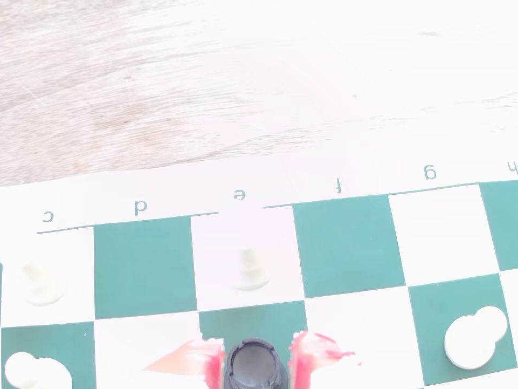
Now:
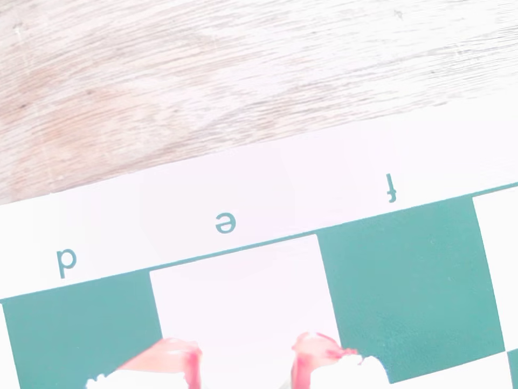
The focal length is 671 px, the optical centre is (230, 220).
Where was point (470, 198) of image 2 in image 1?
[386, 196]
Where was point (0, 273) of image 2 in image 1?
[96, 211]
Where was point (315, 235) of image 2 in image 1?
[291, 206]
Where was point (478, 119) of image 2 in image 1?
[396, 154]
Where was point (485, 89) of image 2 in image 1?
[403, 139]
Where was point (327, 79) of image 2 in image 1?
[308, 127]
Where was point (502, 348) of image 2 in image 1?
[404, 284]
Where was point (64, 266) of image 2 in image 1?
[138, 209]
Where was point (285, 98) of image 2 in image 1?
[282, 134]
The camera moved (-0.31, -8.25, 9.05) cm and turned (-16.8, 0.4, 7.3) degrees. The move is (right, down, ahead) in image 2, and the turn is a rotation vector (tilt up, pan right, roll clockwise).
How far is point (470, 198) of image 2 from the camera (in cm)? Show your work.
Match in image 1: (386, 196)
Lens distortion: too large to triangulate
Estimated depth ≈ 14.3 cm
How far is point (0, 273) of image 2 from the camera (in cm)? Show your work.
Match in image 1: (96, 211)
Lens distortion: too large to triangulate
Estimated depth ≈ 15.2 cm
